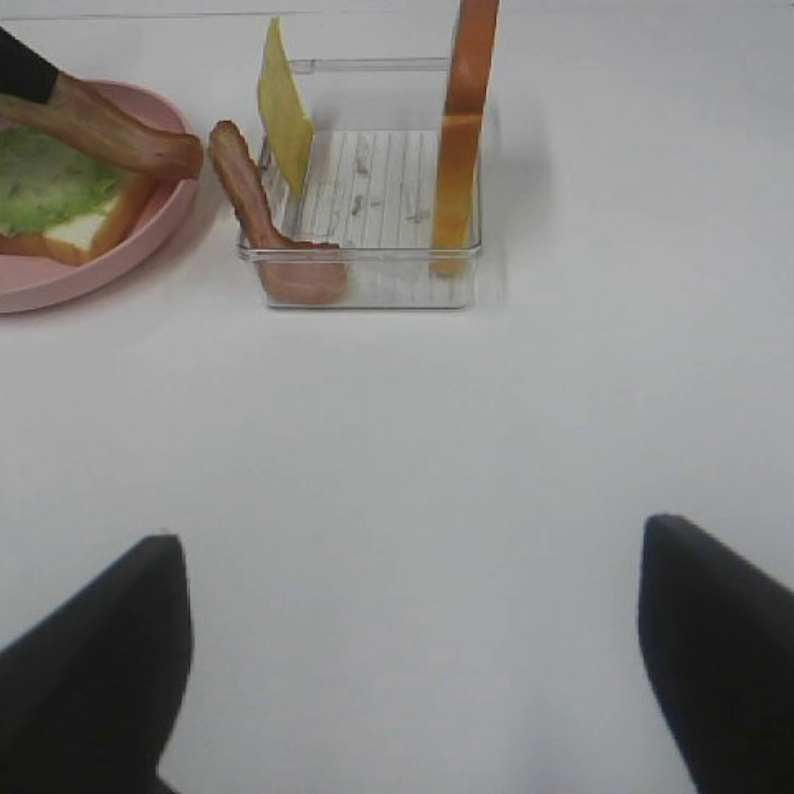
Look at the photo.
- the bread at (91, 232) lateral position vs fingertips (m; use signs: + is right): -0.174
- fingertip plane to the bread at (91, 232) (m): 0.384
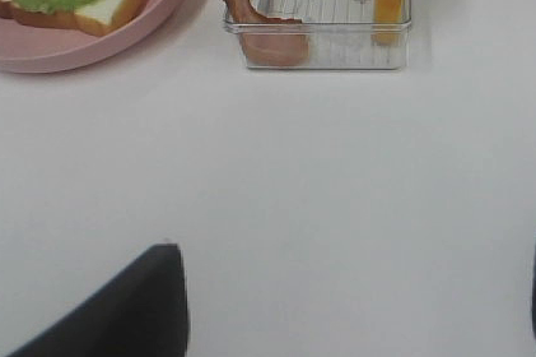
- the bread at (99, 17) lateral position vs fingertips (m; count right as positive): -0.181
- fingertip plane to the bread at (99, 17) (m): 0.379
